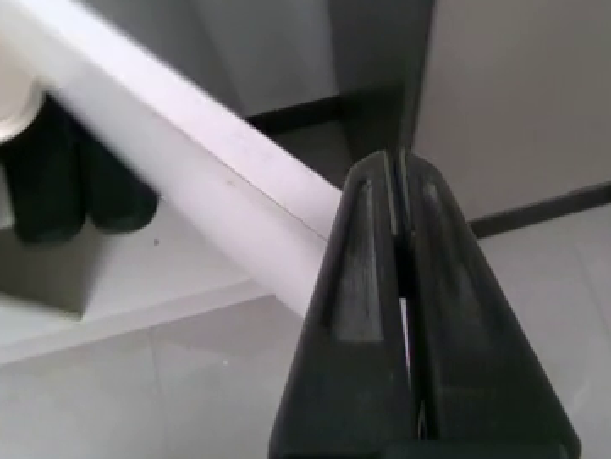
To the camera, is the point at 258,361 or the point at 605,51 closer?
the point at 605,51

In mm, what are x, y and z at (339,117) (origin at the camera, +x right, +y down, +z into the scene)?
(66, -215, 1050)

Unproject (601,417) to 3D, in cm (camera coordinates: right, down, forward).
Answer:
(50.2, 31.8, 90.9)

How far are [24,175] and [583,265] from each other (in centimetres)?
87.9

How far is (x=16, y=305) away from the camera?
70.4cm

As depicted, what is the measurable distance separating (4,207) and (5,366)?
48.1 centimetres

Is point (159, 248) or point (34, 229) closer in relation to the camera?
point (34, 229)

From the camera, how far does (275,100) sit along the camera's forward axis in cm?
97.8

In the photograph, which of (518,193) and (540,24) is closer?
(540,24)

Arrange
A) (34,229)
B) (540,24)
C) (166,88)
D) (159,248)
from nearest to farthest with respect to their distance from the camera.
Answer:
(166,88) → (540,24) → (34,229) → (159,248)

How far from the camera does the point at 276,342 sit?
971mm

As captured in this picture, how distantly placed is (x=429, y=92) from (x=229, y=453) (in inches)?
28.94

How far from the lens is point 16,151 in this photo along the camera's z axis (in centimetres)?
63.2

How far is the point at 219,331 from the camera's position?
3.230 ft

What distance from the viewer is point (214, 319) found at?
3.248ft

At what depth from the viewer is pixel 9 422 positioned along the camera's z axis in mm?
985

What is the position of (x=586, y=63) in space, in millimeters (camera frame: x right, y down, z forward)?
(239, -141, 443)

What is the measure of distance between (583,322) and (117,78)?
967mm

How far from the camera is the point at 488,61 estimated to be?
1.316 feet

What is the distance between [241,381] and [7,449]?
0.399 m

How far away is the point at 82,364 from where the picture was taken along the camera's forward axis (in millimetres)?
994

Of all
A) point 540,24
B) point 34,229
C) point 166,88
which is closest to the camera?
point 166,88

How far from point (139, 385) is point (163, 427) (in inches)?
3.20
